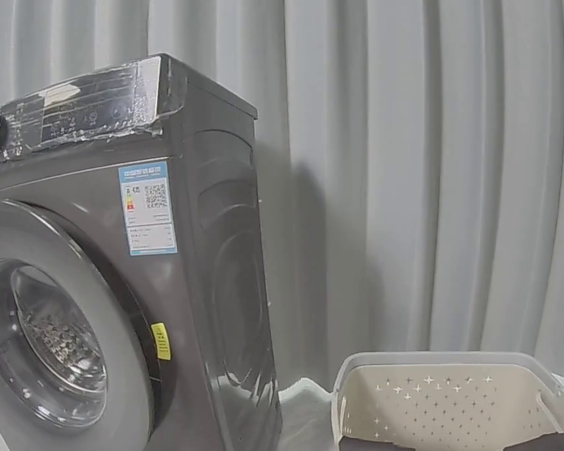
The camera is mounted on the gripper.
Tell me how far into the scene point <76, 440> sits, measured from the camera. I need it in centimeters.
Around 50.8 cm.

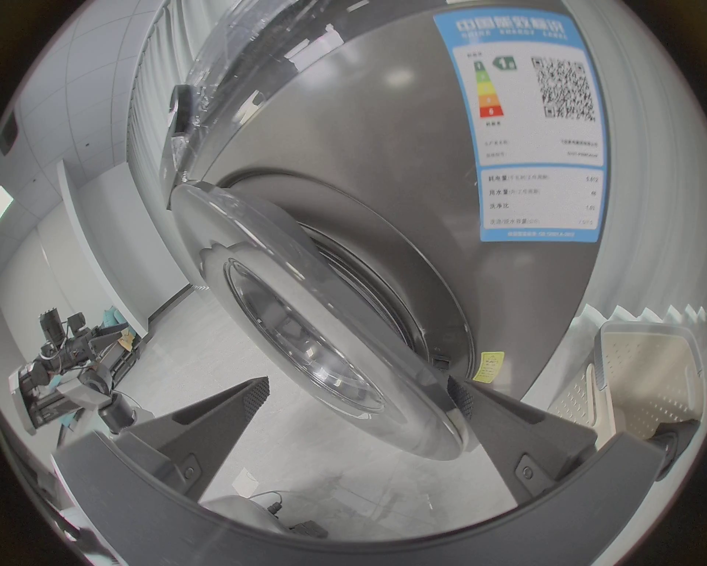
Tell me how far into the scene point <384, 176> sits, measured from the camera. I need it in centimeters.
Around 9.4 cm.

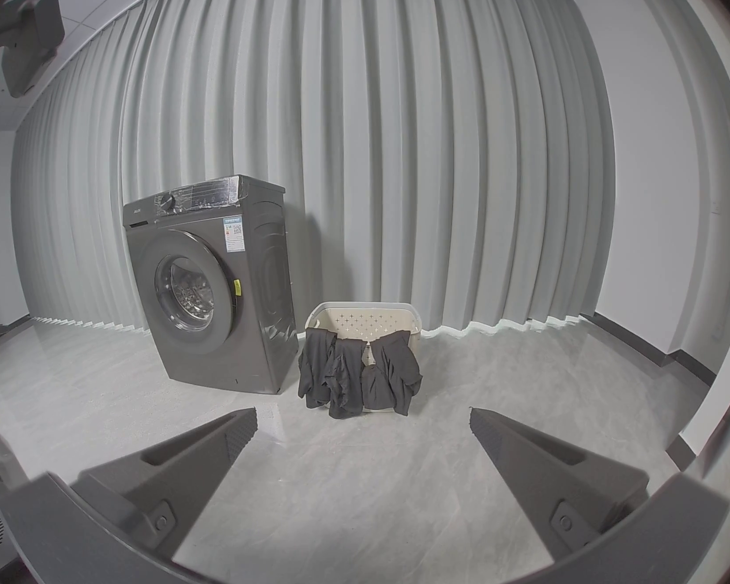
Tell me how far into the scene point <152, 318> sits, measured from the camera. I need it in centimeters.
Around 72.2 cm.

